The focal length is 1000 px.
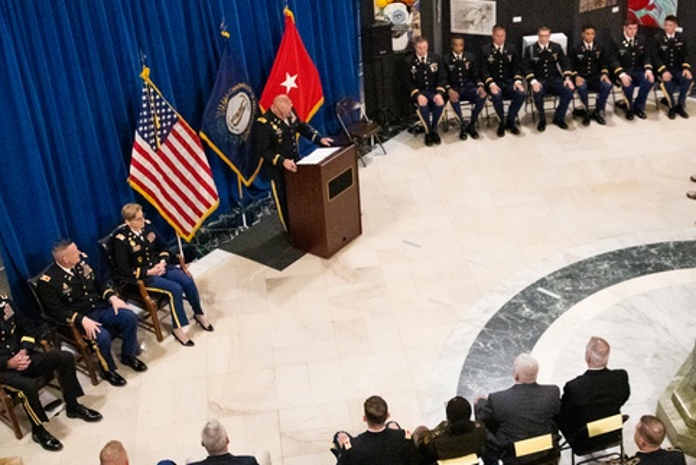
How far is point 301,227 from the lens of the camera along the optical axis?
34.1 feet

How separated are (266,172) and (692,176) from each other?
491cm

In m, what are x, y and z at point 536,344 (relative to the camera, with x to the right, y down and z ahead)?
(1.67, 0.99, 8.75)

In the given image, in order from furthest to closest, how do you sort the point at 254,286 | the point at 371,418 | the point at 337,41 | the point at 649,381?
1. the point at 337,41
2. the point at 254,286
3. the point at 649,381
4. the point at 371,418

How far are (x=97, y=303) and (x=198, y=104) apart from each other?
2.64m

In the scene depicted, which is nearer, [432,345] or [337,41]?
[432,345]

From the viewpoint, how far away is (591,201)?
431 inches

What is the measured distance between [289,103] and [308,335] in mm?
2716

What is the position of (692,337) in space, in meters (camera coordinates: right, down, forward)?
(3.06, 0.93, 8.67)

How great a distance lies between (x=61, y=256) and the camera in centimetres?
870

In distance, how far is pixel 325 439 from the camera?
311 inches

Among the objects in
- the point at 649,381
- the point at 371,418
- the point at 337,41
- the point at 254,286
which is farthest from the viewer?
the point at 337,41

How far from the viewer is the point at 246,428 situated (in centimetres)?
812

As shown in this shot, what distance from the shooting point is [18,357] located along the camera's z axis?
8.13m

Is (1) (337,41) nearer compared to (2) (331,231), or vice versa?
(2) (331,231)

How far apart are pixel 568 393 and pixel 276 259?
4294mm

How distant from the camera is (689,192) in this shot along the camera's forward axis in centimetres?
1092

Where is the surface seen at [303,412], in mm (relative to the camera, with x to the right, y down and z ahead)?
(-351, 1468, 8232)

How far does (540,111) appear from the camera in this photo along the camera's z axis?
497 inches

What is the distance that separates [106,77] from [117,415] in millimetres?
3187

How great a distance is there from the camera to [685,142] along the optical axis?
12112 mm

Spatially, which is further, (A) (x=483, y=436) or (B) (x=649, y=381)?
(B) (x=649, y=381)

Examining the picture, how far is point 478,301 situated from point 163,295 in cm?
292
